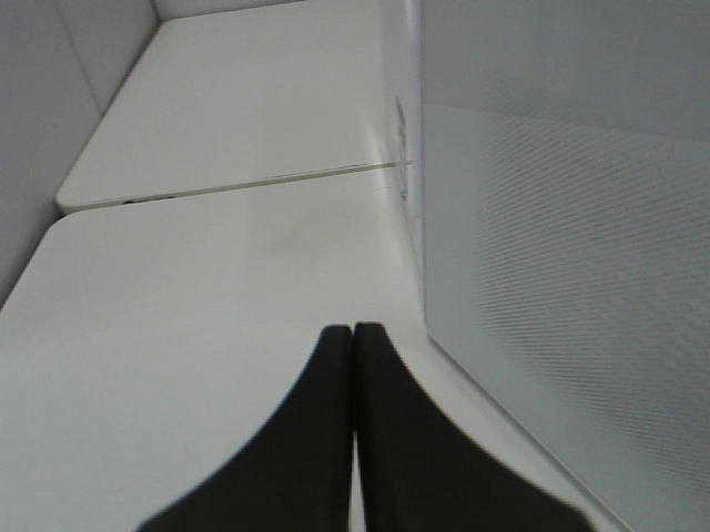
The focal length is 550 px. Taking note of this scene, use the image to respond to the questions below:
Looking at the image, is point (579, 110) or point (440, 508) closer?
point (440, 508)

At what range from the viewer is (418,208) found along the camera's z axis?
0.330m

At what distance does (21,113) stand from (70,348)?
264mm

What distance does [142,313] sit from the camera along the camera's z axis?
43.8 cm

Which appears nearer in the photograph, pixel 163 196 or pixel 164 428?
pixel 164 428

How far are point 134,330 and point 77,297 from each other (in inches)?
3.11

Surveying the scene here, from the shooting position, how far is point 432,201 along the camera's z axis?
305 mm

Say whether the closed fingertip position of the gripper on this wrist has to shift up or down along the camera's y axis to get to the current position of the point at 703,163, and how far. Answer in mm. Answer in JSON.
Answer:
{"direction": "up", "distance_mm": 55}

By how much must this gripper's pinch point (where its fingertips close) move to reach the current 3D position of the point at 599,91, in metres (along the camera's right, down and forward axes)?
(0.083, -0.082, 0.064)

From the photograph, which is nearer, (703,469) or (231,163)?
(703,469)

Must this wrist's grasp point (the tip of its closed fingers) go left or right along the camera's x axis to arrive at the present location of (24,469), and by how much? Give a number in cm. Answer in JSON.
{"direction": "left", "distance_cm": 20.1}

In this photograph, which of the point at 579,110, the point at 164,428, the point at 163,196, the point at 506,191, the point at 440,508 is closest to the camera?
the point at 440,508

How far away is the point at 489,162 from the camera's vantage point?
24.9 cm

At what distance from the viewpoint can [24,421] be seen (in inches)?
14.46

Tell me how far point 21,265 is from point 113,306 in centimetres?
12.9

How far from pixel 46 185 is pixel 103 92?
23.2cm

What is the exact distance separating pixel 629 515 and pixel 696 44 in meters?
0.223

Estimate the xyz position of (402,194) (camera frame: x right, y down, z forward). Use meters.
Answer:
(0.043, -0.042, 0.481)

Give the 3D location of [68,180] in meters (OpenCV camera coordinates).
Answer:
(-0.316, -0.069, 0.613)

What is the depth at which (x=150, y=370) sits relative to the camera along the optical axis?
390 mm

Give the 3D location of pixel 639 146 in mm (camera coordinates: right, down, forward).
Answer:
(94, -31, 181)

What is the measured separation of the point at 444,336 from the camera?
1.176 ft

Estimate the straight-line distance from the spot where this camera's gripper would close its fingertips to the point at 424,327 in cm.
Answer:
27.3

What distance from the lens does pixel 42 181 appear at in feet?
1.847

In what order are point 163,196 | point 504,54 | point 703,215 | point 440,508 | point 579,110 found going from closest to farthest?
point 440,508 < point 703,215 < point 579,110 < point 504,54 < point 163,196

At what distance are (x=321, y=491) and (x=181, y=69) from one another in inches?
34.67

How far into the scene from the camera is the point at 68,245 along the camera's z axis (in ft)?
1.727
